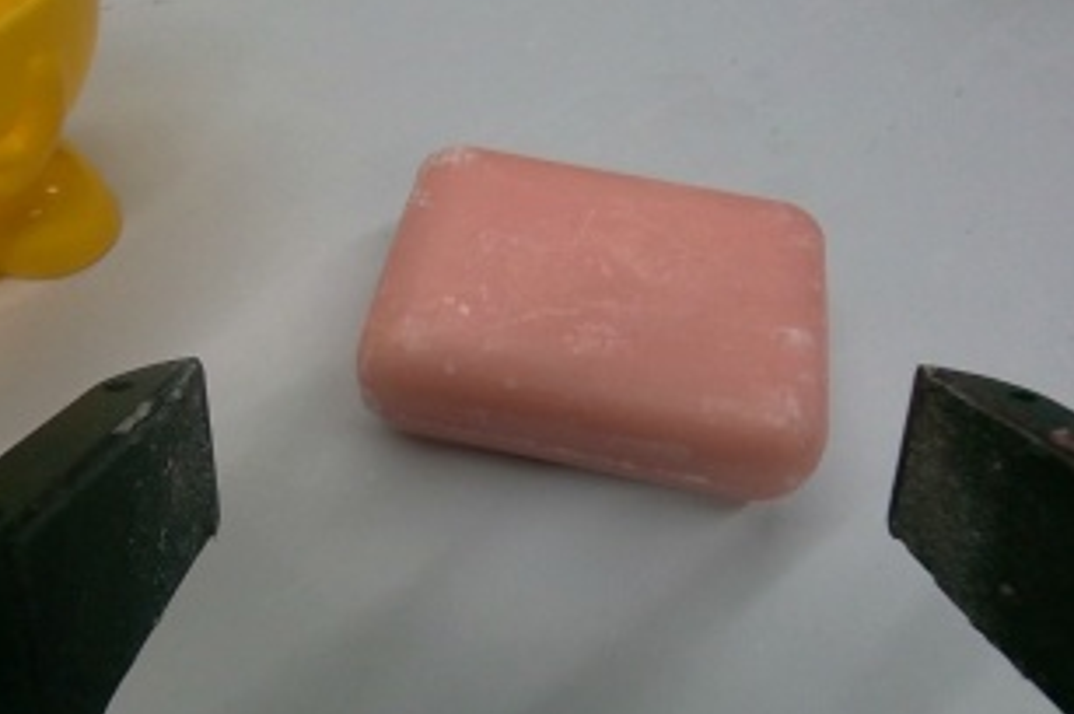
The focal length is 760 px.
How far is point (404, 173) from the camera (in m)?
0.177
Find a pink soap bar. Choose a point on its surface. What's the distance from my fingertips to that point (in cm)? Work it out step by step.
Where the fingertips would meet: pixel (540, 401), depth ≈ 11.4 cm
Pink soap bar: pixel (596, 323), depth ≈ 12.3 cm
Forward = object depth - fingertip depth = 12.3 - 11.4 = 0.9 cm
Right of the fingertips ≈ 1.0 cm
Down from the fingertips ≈ -1.2 cm
Straight-line distance = √(forward² + right² + down²) = √(0.9² + 1.0² + (-1.2)²) = 1.8 cm
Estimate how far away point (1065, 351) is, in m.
0.157
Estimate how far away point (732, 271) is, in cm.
12.8
